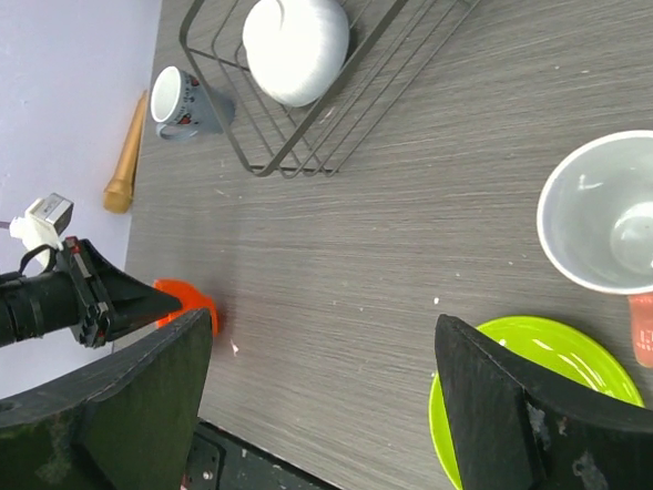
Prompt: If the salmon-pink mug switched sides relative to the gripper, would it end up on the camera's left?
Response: Yes

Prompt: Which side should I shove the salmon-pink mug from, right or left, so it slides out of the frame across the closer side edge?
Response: Left

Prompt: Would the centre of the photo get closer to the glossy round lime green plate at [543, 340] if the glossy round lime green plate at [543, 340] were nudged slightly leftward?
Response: Yes

